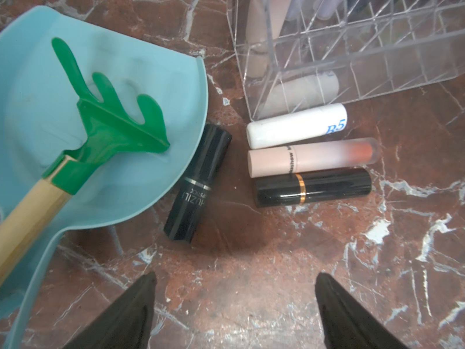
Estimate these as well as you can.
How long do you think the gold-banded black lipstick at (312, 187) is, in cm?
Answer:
8.1
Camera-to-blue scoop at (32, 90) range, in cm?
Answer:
14.1
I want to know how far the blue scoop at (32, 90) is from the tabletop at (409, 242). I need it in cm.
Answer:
30.1
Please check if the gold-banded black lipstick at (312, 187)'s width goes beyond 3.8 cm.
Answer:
nope
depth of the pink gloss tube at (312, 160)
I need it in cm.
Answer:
13.4
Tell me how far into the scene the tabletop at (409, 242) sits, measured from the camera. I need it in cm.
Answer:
15.0
